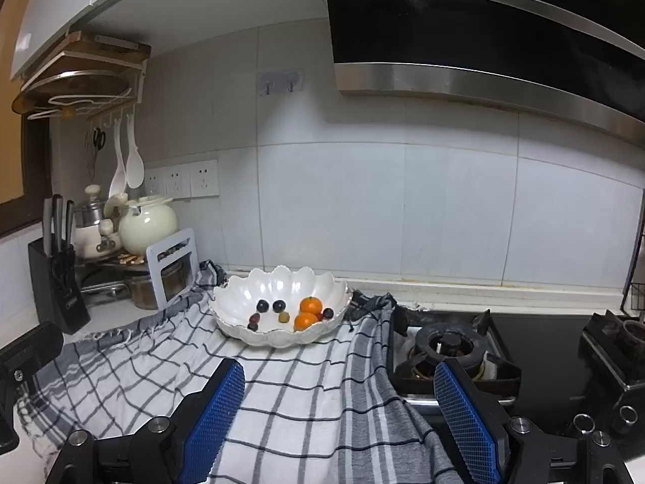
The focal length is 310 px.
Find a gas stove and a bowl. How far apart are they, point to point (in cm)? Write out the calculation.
Gas stove: at (556, 371), depth ≈ 44.1 cm
Bowl: at (235, 301), depth ≈ 63.7 cm
Offset across the image ≈ 62.6 cm
Depth offset = 63.7 - 44.1 = 19.6 cm
Total distance = √(offset across the image² + depth offset²) = √(62.6² + 19.6²) = 65.6 cm
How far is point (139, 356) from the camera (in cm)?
47.4
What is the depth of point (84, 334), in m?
0.532
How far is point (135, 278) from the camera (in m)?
0.609
